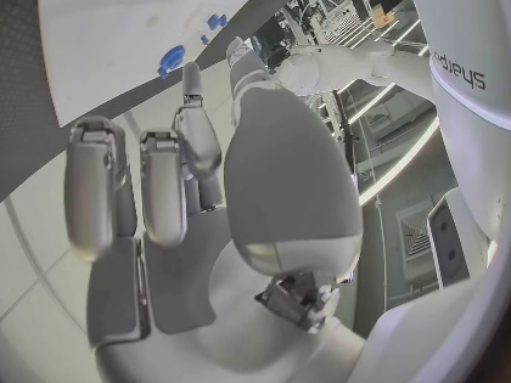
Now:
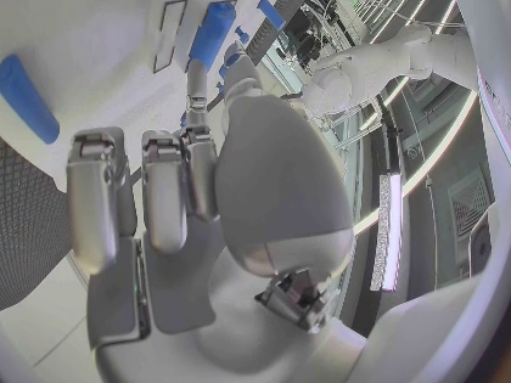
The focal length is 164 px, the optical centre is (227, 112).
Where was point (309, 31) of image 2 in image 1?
[282, 42]
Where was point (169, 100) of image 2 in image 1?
[163, 17]
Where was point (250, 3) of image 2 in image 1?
out of view
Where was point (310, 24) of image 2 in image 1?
[284, 37]
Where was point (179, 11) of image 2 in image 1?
out of view
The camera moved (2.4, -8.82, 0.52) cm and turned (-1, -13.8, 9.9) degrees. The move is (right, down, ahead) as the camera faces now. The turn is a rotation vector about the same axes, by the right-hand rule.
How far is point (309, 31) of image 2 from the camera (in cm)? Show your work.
In image 1: (282, 42)
Lens distortion: too large to triangulate
Depth by eye ≈ 143.7 cm
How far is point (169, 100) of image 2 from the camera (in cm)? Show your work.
In image 1: (163, 17)
Lens distortion: too large to triangulate
Depth by eye ≈ 22.4 cm
